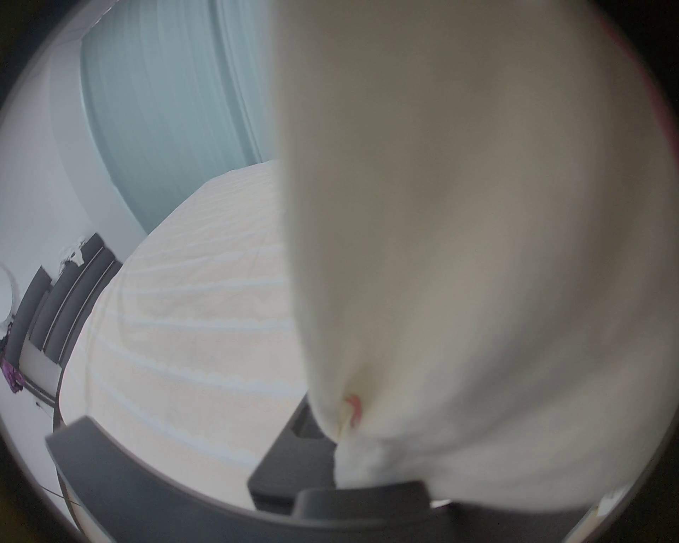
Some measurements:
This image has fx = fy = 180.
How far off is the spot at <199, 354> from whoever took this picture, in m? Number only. 0.194
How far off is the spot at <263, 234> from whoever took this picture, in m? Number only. 0.369
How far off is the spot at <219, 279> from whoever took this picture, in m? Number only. 0.290
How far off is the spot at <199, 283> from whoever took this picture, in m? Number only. 0.290
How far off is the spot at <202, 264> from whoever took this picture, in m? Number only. 0.329
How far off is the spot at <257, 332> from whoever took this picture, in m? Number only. 0.212
